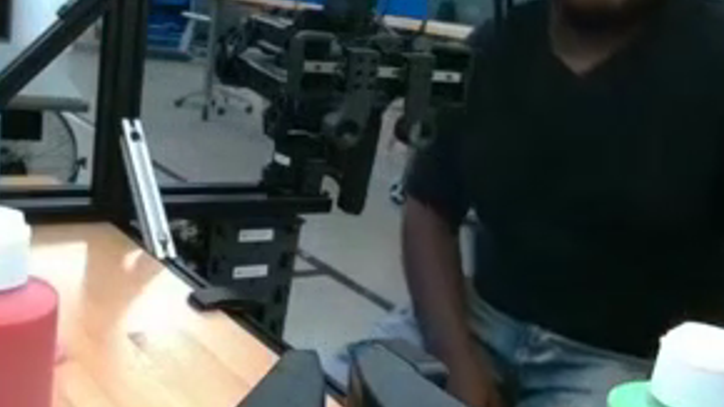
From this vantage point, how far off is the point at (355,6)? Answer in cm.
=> 82.0 cm
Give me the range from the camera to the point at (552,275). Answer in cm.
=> 90.3 cm
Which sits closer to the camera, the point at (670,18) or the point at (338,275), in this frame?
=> the point at (670,18)
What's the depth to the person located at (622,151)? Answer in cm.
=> 83.2 cm
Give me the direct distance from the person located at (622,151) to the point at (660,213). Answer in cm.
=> 7.1 cm
